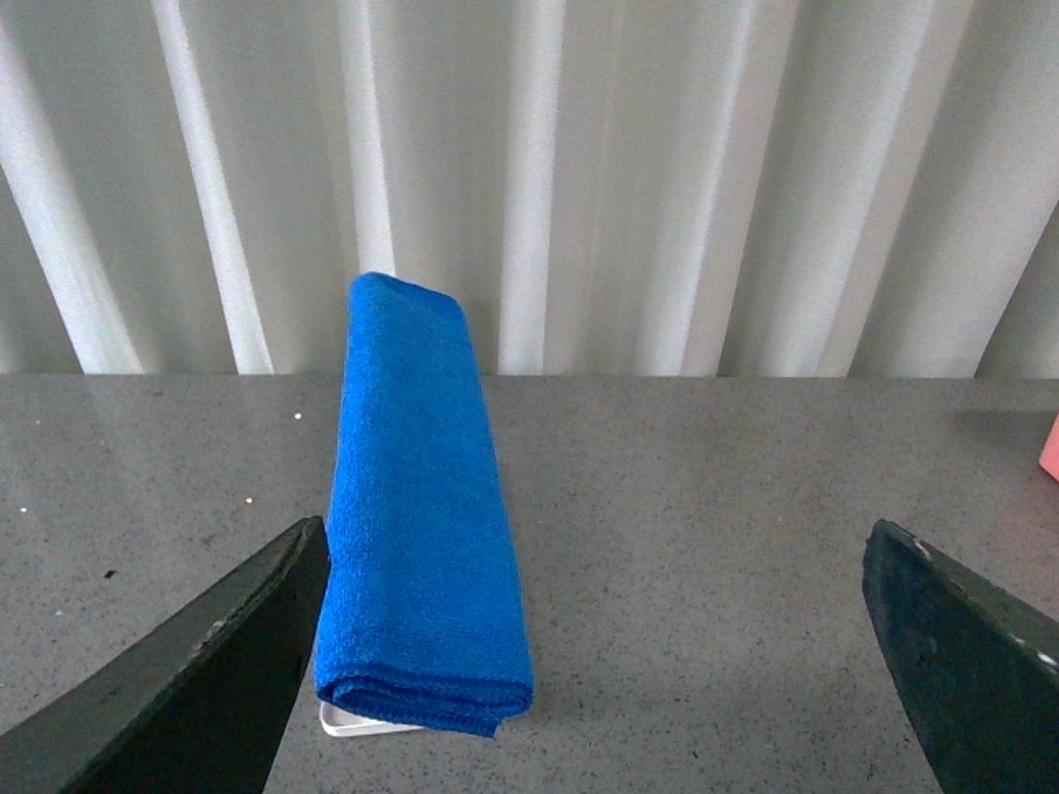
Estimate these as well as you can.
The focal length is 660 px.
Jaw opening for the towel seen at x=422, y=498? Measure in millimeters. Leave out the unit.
93
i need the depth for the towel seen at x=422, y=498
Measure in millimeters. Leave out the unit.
339
